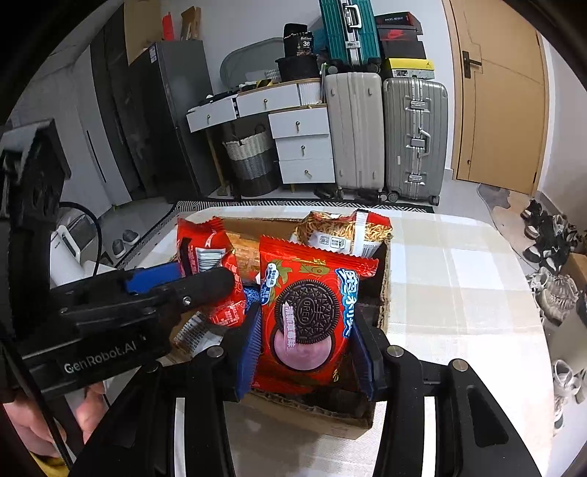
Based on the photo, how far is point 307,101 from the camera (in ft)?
4.099

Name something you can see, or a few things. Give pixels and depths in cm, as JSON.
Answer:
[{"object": "cardboard box", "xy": [385, 278], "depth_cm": 17.0}, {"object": "red Oreo packet", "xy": [308, 312], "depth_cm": 11.2}, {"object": "gold noodle snack packet", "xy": [341, 230], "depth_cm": 18.4}, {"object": "checked tablecloth", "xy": [458, 275], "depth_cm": 29.6}]

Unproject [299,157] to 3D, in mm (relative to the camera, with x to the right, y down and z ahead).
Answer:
(-35, -720, 1579)

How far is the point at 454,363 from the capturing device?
0.067 metres

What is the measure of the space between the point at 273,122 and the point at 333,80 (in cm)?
53.7

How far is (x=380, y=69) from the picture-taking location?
3.386ft

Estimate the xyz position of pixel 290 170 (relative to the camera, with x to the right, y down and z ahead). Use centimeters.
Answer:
(-11.5, -66.0, 168.1)

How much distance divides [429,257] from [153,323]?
0.376 metres

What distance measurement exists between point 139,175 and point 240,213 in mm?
2563

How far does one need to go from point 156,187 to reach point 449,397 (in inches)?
113.18

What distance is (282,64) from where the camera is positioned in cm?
115.7

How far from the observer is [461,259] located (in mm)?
319

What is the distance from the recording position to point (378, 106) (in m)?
1.130

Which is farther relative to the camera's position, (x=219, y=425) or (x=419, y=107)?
(x=419, y=107)

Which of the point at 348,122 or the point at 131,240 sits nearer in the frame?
the point at 348,122

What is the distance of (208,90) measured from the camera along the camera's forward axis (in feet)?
5.397

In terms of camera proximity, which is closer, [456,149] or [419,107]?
[419,107]

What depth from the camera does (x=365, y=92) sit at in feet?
3.559
